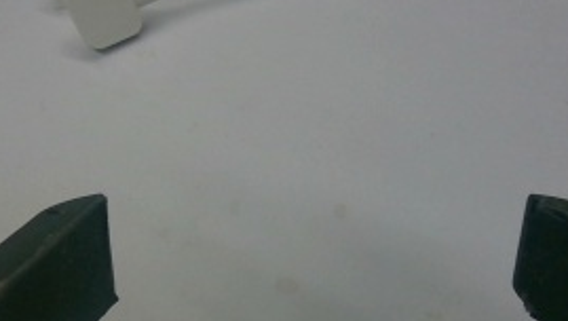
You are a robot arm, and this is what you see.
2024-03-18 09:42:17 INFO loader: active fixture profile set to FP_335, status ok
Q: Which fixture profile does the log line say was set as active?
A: FP_335
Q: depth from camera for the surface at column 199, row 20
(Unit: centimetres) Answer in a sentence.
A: Looking through the camera, the surface at column 199, row 20 is about 29.4 centimetres away.
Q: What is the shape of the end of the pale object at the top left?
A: a rounded rectangle
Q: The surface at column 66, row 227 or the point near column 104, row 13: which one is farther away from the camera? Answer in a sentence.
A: Comparing the surface at column 66, row 227 with the point near column 104, row 13, the object at greater depth is the point near column 104, row 13.
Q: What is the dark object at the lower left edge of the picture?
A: a gripper finger
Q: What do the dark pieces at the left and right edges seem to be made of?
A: rubber or plastic
